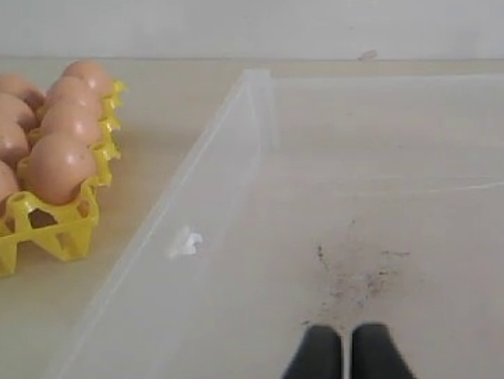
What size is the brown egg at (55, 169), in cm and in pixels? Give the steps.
Actual span ≈ 4.6 cm
Opposite edges: (34, 192), (81, 143)
Span in the image = √((81 - 34)² + (192 - 143)²) = 68 px
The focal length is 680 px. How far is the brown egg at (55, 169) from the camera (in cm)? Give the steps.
Depth = focal length · actual span / span in the image = 680 · 4.6 / 68 = 46.0 cm
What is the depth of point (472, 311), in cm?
38.3
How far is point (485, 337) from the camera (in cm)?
36.6
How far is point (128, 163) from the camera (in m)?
0.577
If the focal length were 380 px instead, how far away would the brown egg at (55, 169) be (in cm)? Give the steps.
Depth = focal length · actual span / span in the image = 380 · 4.6 / 68 = 25.7 cm
